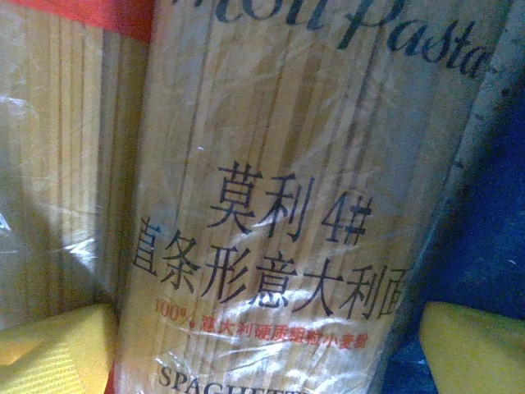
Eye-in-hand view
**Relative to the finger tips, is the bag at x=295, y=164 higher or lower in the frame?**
In the frame, the bag at x=295, y=164 appears higher than the finger tips.

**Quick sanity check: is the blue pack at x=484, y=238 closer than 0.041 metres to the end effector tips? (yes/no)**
No

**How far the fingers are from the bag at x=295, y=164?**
Estimated at 2.0 inches.

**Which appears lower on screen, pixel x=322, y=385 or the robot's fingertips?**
In the picture, pixel x=322, y=385 appears lower than the robot's fingertips.

